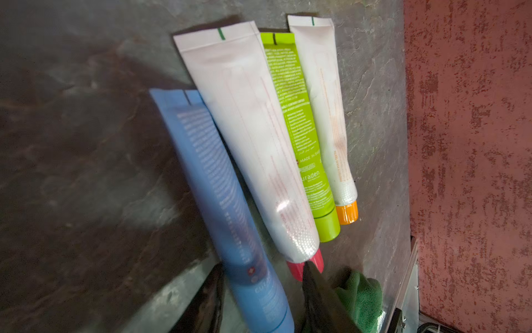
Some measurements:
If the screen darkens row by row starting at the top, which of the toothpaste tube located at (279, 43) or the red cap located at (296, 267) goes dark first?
the toothpaste tube
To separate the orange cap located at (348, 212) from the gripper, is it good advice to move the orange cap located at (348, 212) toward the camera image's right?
yes
